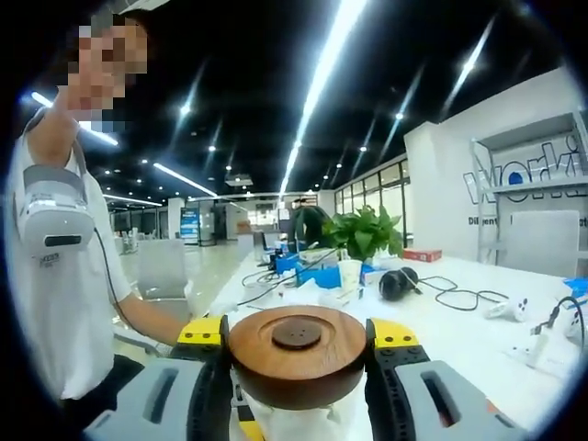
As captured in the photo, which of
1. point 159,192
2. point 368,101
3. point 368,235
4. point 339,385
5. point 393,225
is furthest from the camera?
point 159,192

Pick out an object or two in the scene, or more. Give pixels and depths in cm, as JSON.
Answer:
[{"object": "plant", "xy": [367, 234], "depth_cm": 71.5}]

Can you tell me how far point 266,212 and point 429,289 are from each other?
15.804 feet

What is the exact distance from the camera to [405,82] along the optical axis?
5.814 feet

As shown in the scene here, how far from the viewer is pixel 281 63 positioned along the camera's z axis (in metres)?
1.653

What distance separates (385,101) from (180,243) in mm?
3042

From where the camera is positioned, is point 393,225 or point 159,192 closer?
point 393,225

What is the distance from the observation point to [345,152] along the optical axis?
4.170m

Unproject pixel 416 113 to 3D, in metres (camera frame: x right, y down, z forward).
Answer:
(1.785, -1.786, 2.331)

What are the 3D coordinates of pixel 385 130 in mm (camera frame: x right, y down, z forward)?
(1508, -1779, 3069)

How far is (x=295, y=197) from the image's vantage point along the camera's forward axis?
5.289m

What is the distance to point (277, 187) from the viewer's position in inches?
200.56

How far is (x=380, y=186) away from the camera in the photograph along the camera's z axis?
15.312 ft

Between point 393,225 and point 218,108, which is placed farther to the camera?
point 218,108

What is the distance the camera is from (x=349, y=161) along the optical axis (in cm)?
454.1

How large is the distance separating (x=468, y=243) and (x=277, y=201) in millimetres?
4394

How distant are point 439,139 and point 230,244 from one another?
16.958ft

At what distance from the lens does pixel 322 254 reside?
0.687 m
